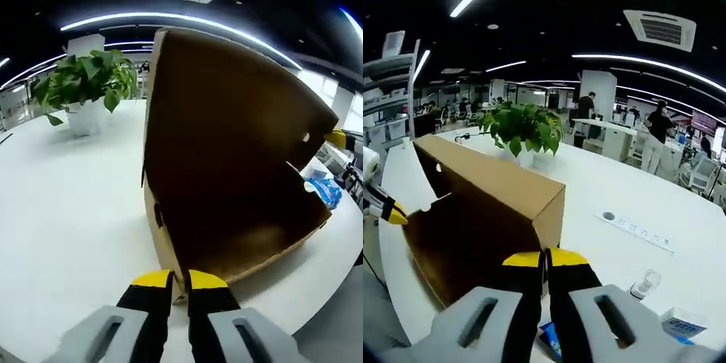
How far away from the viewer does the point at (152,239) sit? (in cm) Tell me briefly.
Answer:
About 22.0 centimeters from the camera.
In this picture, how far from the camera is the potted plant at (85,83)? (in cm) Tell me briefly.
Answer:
About 30.9 centimeters.
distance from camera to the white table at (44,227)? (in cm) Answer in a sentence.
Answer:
I'd say 19.2 centimeters.
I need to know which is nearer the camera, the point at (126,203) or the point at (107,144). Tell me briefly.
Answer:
The point at (126,203), it seems.
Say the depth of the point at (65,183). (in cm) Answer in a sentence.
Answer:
The point at (65,183) sits about 27.9 centimeters away.
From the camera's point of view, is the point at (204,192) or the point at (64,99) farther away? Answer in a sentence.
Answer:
I'd go with the point at (64,99).
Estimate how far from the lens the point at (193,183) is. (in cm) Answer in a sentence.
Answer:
It's about 23.1 centimeters away.
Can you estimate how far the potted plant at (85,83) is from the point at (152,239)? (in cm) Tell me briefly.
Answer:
~42.0 centimeters
